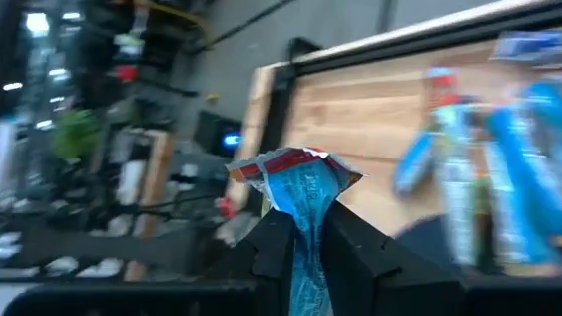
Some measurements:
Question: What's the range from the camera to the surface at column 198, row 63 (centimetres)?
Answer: 430.7 cm.

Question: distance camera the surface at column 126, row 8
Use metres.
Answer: 3.852 m.

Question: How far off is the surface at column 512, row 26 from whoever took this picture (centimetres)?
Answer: 30.0 cm.

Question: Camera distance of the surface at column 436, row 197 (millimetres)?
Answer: 343 mm.

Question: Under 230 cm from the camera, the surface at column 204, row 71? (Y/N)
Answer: N.

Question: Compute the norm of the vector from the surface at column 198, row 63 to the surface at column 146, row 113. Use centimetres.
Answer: 97.8 cm.

